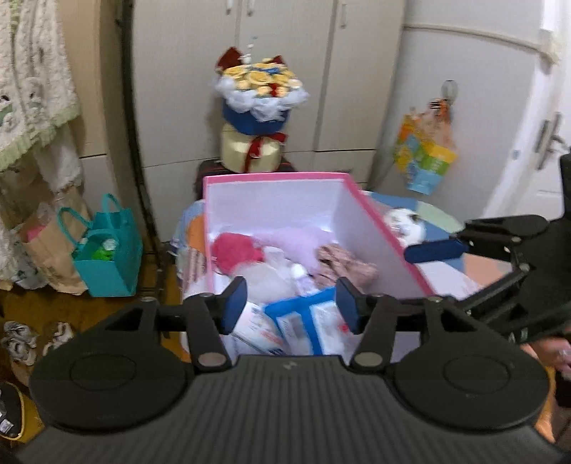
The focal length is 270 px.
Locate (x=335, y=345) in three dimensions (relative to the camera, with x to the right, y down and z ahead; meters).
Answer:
(0.048, 0.127, 0.245)

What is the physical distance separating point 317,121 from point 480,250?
37.80 inches

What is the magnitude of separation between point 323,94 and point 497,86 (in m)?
0.661

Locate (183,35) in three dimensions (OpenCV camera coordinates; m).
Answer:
(-0.332, -0.586, 0.651)

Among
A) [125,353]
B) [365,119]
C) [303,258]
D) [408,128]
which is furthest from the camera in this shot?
[365,119]

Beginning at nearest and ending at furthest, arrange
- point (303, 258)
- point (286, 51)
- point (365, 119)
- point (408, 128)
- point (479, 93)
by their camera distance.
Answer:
point (303, 258)
point (479, 93)
point (286, 51)
point (408, 128)
point (365, 119)

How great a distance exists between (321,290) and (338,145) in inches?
37.48

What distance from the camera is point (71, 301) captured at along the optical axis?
2.833 ft

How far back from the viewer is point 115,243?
0.777m

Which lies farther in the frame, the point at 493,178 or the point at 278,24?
the point at 278,24

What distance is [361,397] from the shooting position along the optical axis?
4.6 cm

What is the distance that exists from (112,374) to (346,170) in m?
1.270

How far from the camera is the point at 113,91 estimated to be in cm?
81.8

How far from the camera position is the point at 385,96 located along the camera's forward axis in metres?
1.053

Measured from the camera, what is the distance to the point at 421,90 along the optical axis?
899 mm

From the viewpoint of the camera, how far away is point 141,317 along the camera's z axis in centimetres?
7.7

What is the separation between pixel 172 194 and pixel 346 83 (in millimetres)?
830

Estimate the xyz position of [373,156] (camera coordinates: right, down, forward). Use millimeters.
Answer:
(425, -315, 1250)

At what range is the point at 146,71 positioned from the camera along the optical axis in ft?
2.218

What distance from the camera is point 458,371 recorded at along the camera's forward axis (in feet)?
0.157

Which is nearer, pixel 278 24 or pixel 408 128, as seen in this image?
pixel 278 24

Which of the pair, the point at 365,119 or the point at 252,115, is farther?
the point at 365,119

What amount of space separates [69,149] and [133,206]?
17.24 inches
